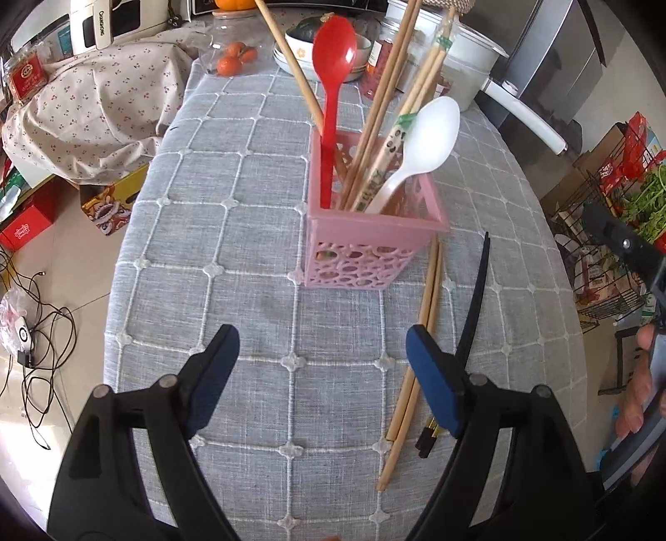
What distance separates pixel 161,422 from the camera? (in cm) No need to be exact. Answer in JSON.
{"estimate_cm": 5}
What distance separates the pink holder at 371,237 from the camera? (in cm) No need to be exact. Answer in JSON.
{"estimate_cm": 14}
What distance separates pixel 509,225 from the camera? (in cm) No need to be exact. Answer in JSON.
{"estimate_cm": 28}
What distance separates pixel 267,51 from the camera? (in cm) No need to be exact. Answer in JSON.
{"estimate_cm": 36}
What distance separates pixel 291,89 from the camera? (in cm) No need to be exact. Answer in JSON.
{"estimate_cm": 33}
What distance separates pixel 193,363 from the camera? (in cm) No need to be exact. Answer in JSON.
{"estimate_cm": 8}
